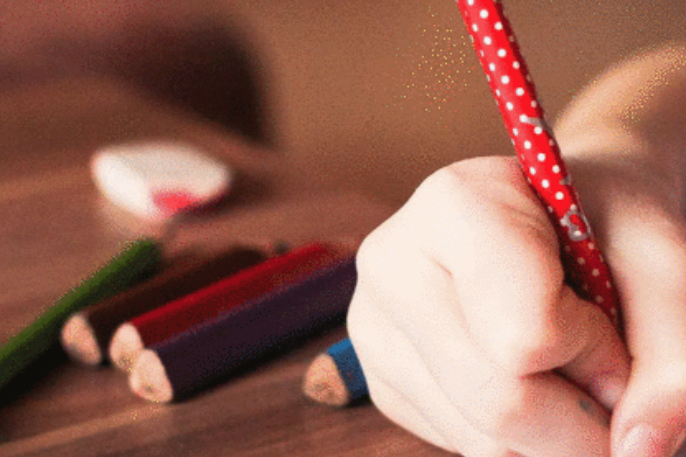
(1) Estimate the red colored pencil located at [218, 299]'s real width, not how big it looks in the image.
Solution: 0.8 cm.
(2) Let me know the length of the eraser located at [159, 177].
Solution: 4.4 cm.
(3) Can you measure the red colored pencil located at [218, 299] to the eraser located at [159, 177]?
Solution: 12.0 cm.
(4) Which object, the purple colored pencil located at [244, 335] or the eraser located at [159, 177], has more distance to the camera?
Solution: The eraser.
